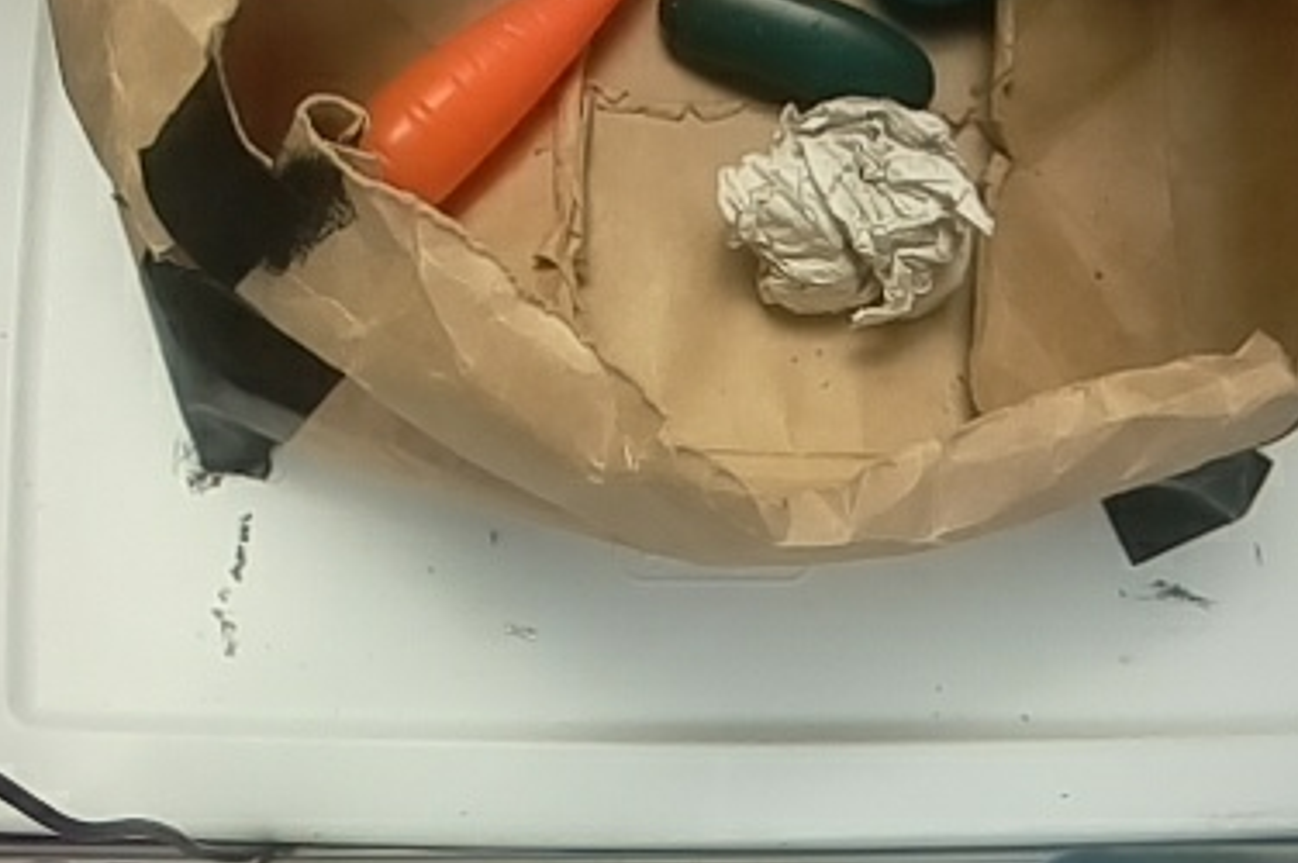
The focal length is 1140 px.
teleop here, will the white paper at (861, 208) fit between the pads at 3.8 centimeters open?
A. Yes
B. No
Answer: B
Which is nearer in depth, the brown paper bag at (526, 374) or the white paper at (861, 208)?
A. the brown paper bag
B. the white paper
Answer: A
